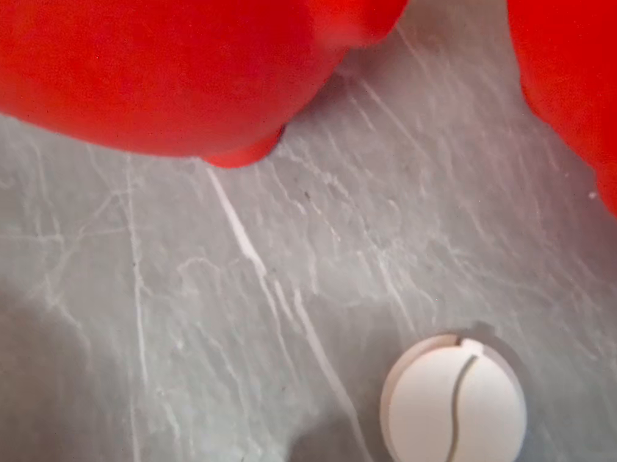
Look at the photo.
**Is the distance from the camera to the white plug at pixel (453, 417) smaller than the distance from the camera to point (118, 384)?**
Yes.

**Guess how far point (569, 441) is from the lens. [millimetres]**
85 millimetres.

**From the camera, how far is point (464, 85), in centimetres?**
11.0 centimetres.

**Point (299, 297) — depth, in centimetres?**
11.0 centimetres.

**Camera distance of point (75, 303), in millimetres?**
126 millimetres.

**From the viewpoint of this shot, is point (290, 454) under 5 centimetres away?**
No.

